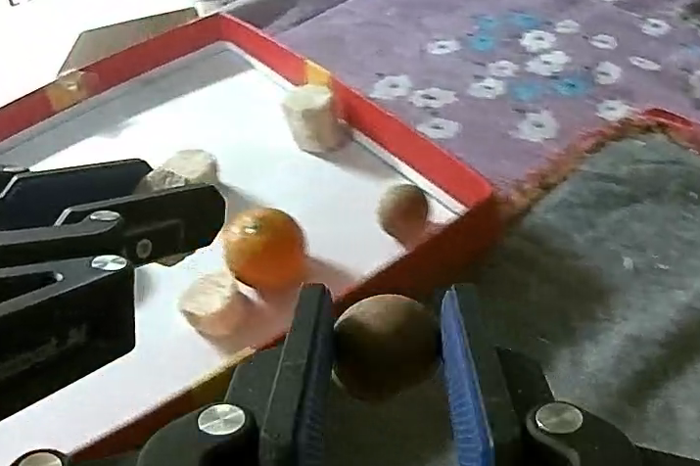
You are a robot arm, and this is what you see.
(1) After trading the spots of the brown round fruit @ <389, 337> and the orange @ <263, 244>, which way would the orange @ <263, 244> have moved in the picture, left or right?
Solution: right
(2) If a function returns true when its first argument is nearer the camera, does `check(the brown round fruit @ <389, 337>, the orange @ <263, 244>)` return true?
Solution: yes
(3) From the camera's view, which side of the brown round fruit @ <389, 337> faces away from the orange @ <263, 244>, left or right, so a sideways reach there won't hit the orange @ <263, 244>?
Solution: right
